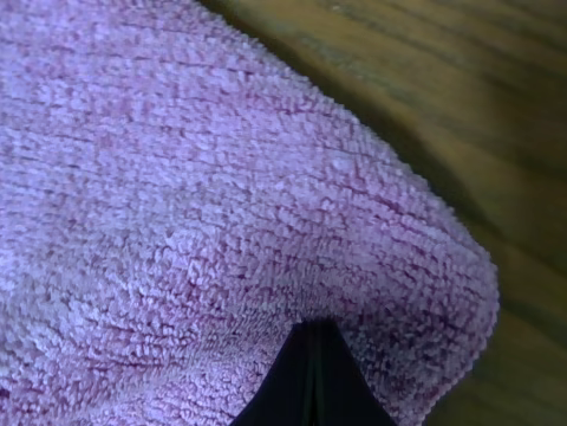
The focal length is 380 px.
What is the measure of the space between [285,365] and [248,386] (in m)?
0.04

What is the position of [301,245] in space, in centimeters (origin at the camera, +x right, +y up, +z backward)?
(0.5, -0.8, -9.5)

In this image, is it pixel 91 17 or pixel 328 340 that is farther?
pixel 91 17

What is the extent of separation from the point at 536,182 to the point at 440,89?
0.04 metres

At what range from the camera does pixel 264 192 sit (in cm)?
9.6

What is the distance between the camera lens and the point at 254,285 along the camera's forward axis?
0.319 feet

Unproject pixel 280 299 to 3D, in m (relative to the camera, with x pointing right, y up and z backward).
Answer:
(-0.001, -0.022, -0.097)

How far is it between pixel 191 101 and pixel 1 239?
6.6cm

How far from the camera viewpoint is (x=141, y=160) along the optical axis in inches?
4.13

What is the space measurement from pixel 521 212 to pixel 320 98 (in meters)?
0.06

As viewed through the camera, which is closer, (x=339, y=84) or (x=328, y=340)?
(x=328, y=340)

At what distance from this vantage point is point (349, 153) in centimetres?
9.2

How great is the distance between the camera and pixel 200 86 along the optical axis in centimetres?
10.1

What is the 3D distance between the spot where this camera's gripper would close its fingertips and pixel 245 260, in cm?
2.8

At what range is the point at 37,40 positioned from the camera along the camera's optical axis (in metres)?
0.11

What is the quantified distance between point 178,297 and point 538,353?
9.3cm

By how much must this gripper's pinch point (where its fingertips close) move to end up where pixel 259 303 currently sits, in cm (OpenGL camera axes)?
(-1.3, 1.2, -0.3)

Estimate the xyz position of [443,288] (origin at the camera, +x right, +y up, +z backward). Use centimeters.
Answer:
(3.8, -1.8, -8.9)

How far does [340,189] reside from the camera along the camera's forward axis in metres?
0.09

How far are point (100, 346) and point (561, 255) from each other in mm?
122

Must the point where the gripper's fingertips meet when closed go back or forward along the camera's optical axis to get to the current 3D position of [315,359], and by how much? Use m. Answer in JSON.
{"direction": "back", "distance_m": 0.021}

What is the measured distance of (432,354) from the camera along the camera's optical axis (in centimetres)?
9.1

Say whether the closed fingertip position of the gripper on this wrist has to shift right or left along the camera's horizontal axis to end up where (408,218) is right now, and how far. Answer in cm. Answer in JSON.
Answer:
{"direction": "right", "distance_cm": 2.3}

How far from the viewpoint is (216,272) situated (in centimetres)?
9.8
